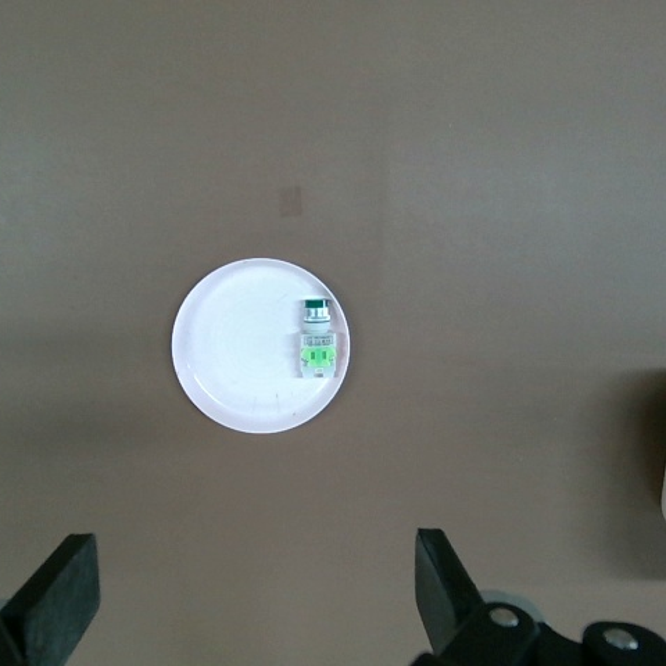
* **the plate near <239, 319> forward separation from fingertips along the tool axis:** 410 mm
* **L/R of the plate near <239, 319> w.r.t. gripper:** left
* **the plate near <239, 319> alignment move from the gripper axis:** left by 49 mm; up by 47 mm
